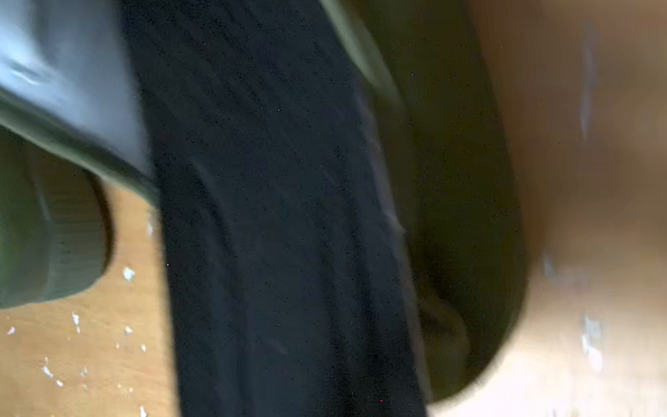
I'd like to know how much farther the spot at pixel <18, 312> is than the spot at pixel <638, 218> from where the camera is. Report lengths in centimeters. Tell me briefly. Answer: Estimated 23.4cm.
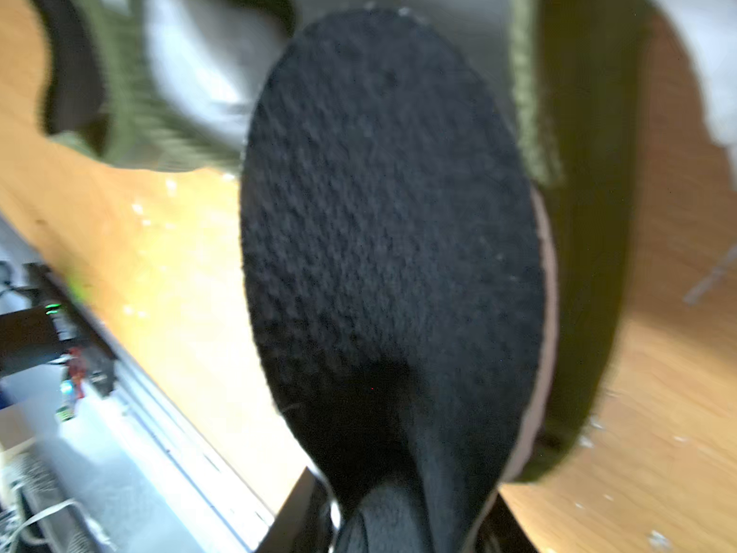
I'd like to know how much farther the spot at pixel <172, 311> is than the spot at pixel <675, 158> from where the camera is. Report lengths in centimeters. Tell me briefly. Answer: Estimated 18.9cm.
